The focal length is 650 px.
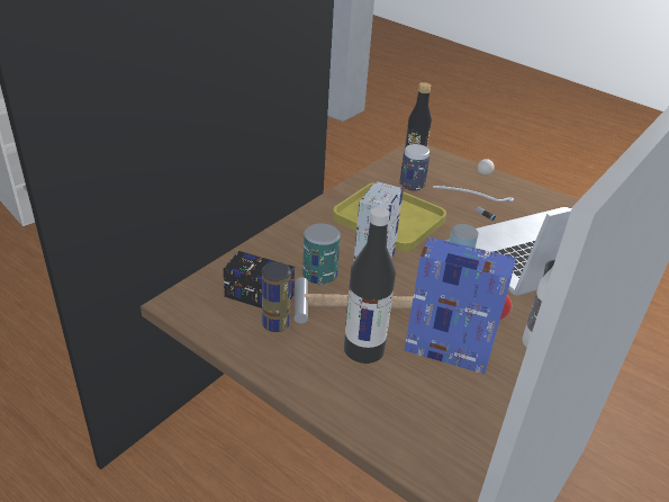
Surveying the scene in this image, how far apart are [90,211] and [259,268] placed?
19.10 inches

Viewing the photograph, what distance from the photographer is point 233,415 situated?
6.853 feet

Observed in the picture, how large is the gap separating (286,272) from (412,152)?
24.30 inches

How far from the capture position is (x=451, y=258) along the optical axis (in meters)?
1.084

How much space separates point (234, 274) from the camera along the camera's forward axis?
1.258m

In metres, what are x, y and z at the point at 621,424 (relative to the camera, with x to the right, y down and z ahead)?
(0.930, 0.565, 2.171)

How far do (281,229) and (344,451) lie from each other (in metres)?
0.617

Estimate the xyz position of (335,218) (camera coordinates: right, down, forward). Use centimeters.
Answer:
(0.2, -7.6, 154.8)

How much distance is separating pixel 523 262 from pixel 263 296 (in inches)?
23.55

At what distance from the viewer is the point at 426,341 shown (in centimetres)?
118.2

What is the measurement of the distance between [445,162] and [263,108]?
0.535 meters

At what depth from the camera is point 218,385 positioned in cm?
218.8

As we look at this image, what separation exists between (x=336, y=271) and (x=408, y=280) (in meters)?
0.155

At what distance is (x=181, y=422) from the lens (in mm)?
2052

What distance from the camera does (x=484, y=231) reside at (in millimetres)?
1531

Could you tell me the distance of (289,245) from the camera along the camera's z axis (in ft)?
4.790

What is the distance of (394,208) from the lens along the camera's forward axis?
4.361 feet

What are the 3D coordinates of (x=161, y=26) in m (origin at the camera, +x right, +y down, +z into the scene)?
(-0.388, -0.504, 1.431)
